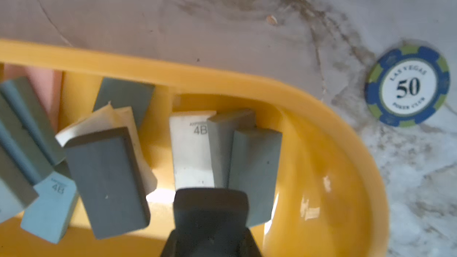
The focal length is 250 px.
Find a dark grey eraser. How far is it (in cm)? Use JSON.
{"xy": [104, 170], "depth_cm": 10.2}
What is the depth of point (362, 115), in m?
0.132
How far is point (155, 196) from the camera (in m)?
0.147
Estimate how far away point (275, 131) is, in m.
0.122
